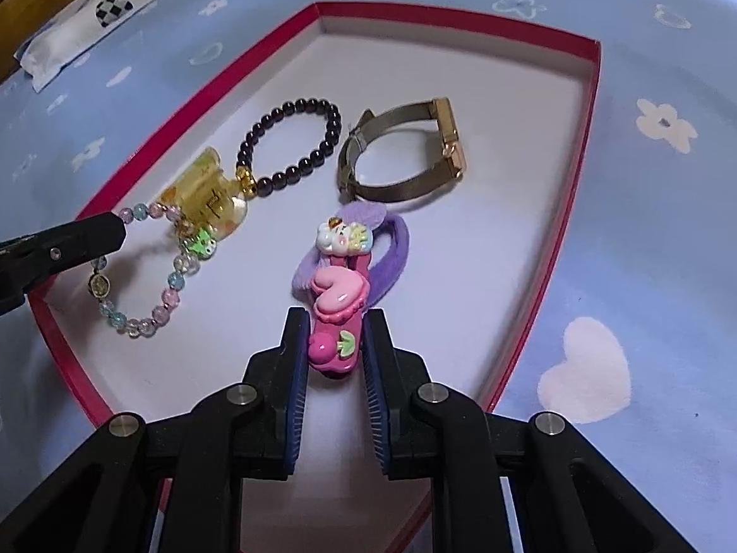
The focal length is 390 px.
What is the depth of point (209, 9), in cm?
43.4
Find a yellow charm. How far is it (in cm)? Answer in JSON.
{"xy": [213, 200], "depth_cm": 18.4}
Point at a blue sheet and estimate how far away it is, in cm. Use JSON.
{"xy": [651, 217], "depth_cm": 12.9}
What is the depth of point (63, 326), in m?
0.176
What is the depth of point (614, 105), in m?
0.169
